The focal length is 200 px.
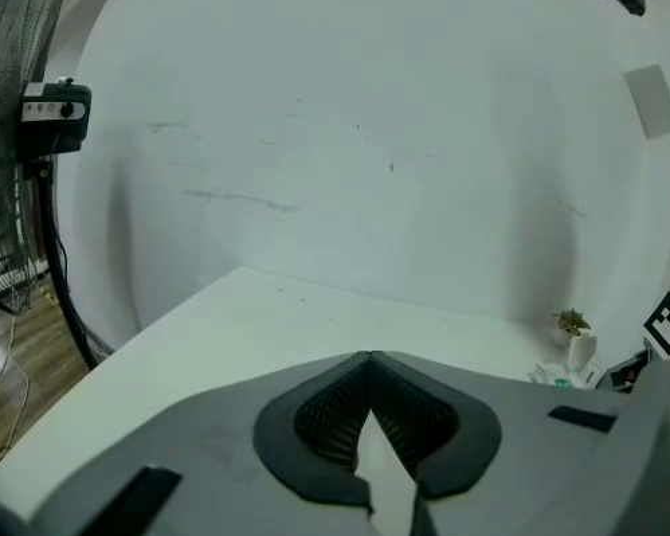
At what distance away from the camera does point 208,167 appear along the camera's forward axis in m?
0.362

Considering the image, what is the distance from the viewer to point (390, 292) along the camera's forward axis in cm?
39.3

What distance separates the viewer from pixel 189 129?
33.9cm

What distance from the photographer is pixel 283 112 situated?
0.310 meters

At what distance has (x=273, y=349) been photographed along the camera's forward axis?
241mm

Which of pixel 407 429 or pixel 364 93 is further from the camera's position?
pixel 364 93

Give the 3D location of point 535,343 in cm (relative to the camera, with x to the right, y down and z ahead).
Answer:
(41.3, 17.0, 29.7)

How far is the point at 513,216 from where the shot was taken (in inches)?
11.96

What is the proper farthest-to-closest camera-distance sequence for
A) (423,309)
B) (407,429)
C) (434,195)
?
(423,309)
(434,195)
(407,429)

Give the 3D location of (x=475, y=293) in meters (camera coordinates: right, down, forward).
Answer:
(0.295, 0.058, 0.367)

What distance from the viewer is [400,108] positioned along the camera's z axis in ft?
0.917

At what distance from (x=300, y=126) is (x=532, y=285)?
59.6cm

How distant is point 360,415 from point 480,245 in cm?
38.1

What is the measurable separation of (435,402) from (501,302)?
0.452 meters

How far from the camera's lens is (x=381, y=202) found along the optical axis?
0.341 m

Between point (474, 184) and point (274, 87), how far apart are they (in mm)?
417

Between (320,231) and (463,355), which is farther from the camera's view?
(320,231)

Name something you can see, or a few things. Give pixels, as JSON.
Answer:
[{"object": "pack", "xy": [560, 375]}, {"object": "plant", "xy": [573, 327]}]
